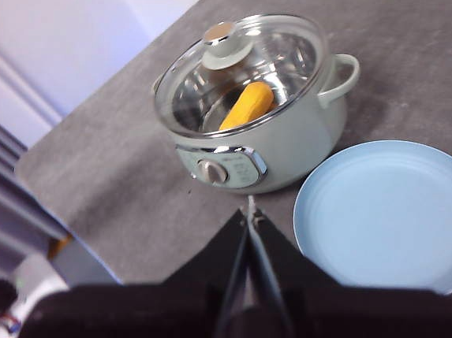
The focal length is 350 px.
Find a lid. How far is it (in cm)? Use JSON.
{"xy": [278, 50], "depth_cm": 52.5}
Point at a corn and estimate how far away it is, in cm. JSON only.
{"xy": [254, 102], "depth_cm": 49.3}
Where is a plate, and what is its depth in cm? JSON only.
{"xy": [393, 215], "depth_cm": 39.9}
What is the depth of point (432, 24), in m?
0.590
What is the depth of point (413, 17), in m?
0.622
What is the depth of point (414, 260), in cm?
36.1
